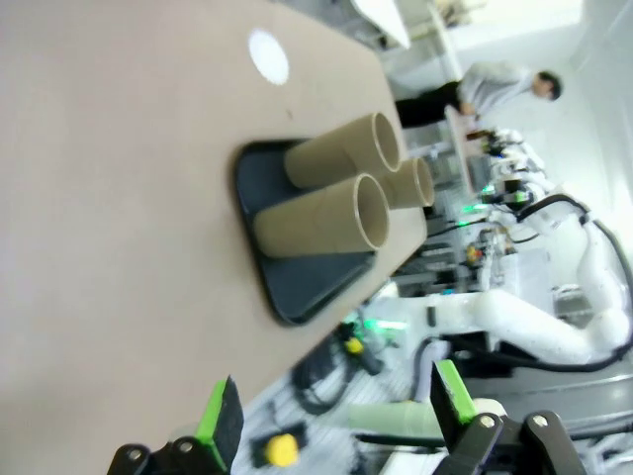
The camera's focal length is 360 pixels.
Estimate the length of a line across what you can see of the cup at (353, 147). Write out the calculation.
Real span ≈ 16.9 cm
Endpoints: (285, 161), (395, 140)
Apparent span = √((395 - 285)² + (161 - 140)²) = 112 px
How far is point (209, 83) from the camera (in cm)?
43.1
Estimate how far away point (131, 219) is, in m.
0.326
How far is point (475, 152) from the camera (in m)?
2.301
